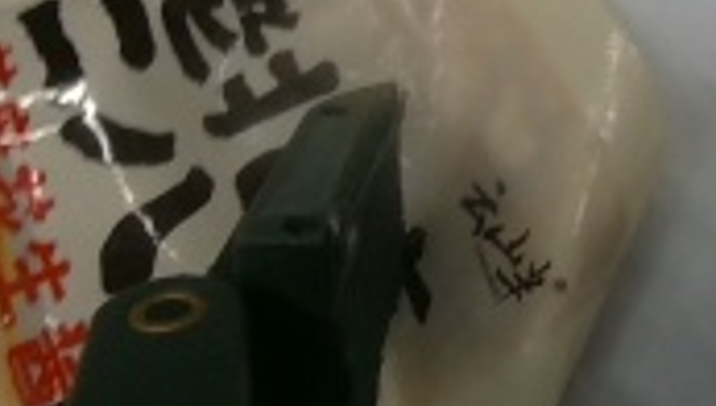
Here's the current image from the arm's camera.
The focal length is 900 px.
viewer distance to the spot at (250, 134) = 0.111 metres.
proximity winner the spot at (221, 329) vs the spot at (627, 89) = The spot at (221, 329).
the spot at (370, 101) depth (from camera) = 0.108 metres.
camera range to the spot at (14, 10) = 0.124 metres.
the spot at (362, 312) depth estimate = 0.077 metres.
